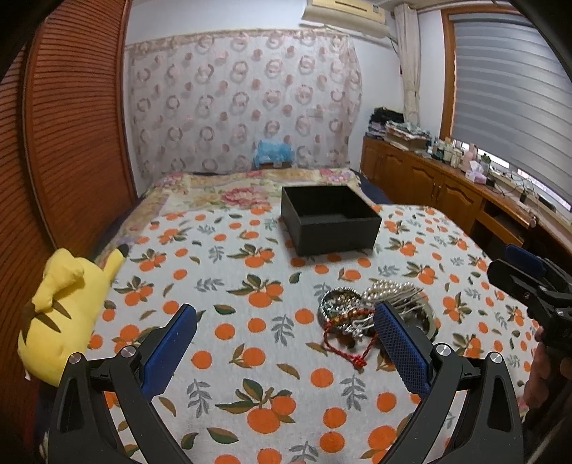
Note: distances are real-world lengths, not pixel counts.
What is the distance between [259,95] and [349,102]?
89.9cm

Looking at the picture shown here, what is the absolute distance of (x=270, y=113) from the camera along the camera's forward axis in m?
1.845

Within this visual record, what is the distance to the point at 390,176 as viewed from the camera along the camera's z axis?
70.96 inches

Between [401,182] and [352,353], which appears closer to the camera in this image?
[352,353]

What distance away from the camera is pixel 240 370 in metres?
0.178

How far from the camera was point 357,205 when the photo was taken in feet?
1.200

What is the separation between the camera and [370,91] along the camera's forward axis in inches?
70.65

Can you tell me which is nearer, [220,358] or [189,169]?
[220,358]

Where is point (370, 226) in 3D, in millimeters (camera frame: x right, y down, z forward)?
(124, -25, 305)

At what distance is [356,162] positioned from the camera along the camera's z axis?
225.8 centimetres

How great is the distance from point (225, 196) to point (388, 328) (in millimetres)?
1182

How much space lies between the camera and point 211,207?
3.462ft

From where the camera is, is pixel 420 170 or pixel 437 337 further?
pixel 420 170

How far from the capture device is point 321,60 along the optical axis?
1556 mm

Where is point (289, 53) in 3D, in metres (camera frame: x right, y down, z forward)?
(0.033, -1.781, 1.496)

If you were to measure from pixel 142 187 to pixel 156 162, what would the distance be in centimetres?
32.8

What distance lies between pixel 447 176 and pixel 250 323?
1.569m

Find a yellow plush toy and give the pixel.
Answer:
(60, 307)
